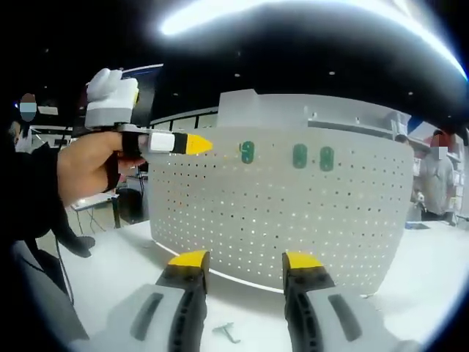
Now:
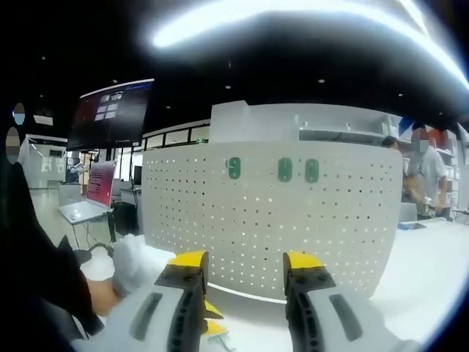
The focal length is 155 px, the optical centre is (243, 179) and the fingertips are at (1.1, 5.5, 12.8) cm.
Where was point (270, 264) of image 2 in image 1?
[280, 253]
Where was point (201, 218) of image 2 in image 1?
[210, 203]
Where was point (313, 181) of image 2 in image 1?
[327, 169]
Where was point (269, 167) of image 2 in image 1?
[284, 152]
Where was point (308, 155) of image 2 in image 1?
[324, 143]
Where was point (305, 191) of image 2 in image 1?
[319, 179]
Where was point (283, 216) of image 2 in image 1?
[296, 204]
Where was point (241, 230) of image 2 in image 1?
[251, 217]
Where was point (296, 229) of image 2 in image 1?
[308, 217]
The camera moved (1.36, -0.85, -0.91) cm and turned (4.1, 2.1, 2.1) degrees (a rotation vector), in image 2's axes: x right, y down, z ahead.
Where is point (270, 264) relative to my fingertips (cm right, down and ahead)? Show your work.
Match in image 1: (280, 253)
Lens distortion: too large to triangulate
Depth by eye: about 29.2 cm
Right of the camera: about 5.8 cm
Down from the camera: about 18.0 cm
From the fingertips = (right, down, depth) - fingertips = (5.8, 18.0, 29.2) - (1.1, 5.5, 12.8) = (4.7, 12.5, 16.4) cm
Between the fingers? no
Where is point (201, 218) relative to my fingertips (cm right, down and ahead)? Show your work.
Match in image 1: (210, 203)
Lens distortion: small
With the camera's turn undone = (210, 203) rotated by (-4.1, -2.1, -2.1) degrees = (205, 216)
Shift in x = 205 - 201 = 4 px, too small to triangulate
Depth by eye: about 35.0 cm
Right of the camera: about -10.0 cm
Down from the camera: about 9.1 cm
From the fingertips = (right, down, depth) - fingertips = (-10.0, 9.1, 35.0) - (1.1, 5.5, 12.8) = (-11.1, 3.6, 22.2) cm
Between the fingers? no
